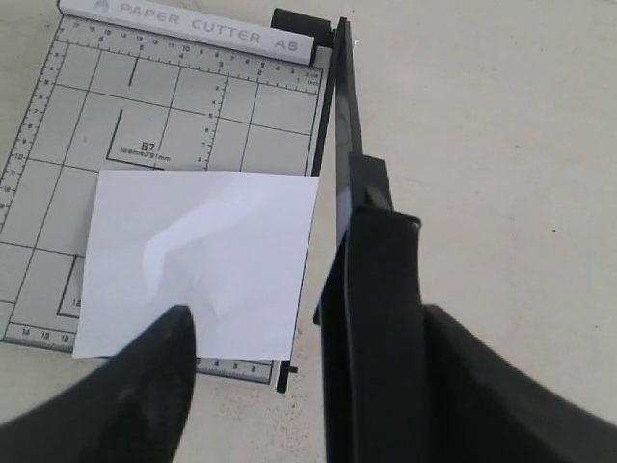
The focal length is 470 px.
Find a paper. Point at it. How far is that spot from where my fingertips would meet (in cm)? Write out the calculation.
Where the fingertips would meet: pixel (304, 337), depth ≈ 12.0 cm
Paper: pixel (213, 241), depth ≈ 27.1 cm
Ahead = object depth − fingertip depth = 27.1 − 12.0 = 15.1 cm
Right of the fingertips ≈ -5.3 cm
Down from the fingertips ≈ -1.4 cm
Distance = √(ahead² + right² + down²) = √(15.1² + (-5.3)² + (-1.4)²) = 16.1 cm
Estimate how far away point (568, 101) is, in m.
0.376
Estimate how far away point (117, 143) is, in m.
0.286
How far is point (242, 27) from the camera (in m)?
0.308
